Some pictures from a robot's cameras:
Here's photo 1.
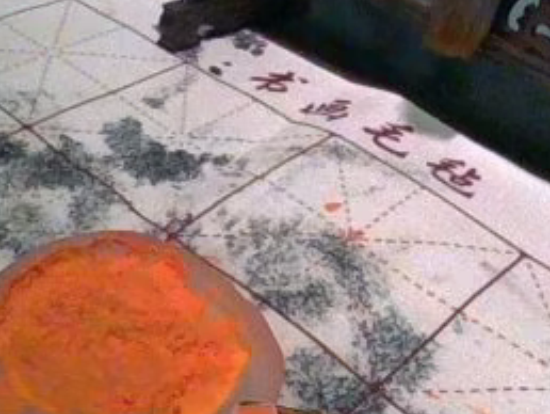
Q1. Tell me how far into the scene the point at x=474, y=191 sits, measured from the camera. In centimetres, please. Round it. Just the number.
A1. 36

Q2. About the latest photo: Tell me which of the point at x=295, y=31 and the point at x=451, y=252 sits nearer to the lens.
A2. point at x=451, y=252

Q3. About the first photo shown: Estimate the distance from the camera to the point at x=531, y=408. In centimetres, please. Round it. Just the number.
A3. 27

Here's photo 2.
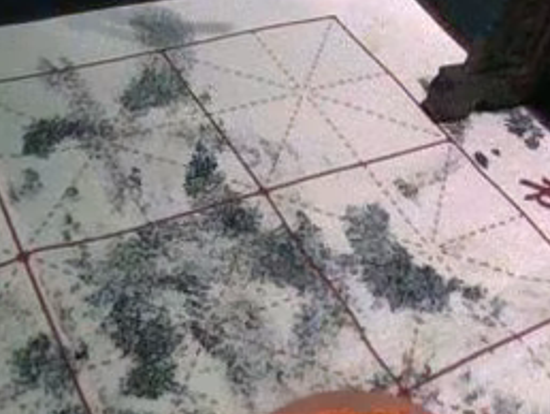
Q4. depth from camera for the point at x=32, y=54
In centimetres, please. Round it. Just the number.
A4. 37

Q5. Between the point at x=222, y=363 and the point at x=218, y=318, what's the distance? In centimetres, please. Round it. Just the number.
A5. 2

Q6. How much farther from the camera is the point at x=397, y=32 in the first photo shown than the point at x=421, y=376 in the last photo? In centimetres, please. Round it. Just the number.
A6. 18

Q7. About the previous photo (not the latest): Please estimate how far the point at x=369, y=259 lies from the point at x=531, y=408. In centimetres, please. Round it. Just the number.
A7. 8

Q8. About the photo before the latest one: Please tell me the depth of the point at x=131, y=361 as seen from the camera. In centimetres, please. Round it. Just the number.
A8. 26

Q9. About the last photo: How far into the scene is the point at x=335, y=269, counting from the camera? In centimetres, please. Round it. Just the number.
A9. 32

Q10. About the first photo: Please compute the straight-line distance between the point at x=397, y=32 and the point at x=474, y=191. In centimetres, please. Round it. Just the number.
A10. 14

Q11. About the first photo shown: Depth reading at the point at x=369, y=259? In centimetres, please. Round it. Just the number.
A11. 32

